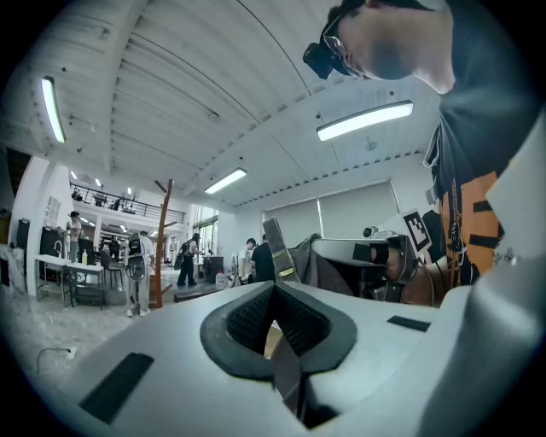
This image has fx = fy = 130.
The surface at (355, 117) is how far from the camera in m? Roughly is fine. Format: JSON
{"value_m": 1.0}
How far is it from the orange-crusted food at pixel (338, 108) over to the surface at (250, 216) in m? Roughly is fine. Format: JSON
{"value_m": null}
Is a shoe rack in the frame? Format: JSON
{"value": false}
